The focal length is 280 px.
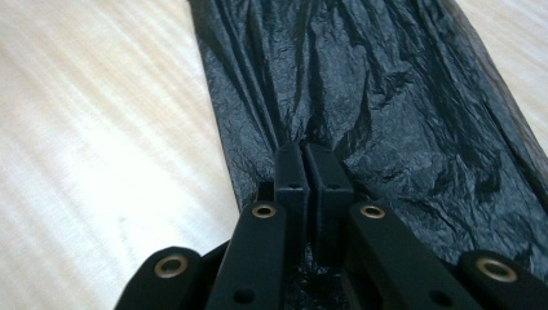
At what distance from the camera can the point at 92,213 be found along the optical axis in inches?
4.29

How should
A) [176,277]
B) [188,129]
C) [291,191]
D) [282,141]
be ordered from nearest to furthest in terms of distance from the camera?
[176,277], [291,191], [282,141], [188,129]

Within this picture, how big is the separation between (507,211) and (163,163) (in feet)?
0.42

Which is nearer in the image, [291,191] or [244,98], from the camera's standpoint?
[291,191]

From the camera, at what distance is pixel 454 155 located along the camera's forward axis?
4.33 inches

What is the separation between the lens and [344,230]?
0.251 ft

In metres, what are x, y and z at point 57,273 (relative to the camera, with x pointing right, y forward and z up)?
(-0.080, 0.103, -0.044)

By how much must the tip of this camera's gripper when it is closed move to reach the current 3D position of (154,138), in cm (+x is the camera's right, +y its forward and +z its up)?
(-5.9, 0.5, 1.3)

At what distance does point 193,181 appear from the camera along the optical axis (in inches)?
4.44

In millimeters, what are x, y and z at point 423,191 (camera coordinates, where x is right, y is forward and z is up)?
(50, 94, -12)

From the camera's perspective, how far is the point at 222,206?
110 mm

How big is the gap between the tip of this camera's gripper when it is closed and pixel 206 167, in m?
0.04

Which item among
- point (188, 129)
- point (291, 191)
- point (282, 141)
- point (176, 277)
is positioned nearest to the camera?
point (176, 277)

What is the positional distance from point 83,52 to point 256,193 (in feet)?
0.35

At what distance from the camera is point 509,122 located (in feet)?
0.39

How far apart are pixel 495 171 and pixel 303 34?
101 millimetres

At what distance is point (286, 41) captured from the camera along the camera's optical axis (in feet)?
0.43

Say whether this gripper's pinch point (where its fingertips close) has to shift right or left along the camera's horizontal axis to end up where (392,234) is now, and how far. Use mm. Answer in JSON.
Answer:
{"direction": "right", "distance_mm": 18}

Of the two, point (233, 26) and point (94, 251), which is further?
point (233, 26)

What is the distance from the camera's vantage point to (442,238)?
90mm

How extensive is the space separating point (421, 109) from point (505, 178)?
0.04m

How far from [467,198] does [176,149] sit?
0.356ft

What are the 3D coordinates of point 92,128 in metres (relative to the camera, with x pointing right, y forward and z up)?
(-0.077, 0.118, 0.011)

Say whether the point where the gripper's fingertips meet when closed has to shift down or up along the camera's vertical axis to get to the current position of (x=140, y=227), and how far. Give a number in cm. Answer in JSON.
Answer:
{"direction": "down", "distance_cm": 2.2}

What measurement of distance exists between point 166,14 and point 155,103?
4.7 cm

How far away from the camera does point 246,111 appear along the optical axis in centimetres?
10.1
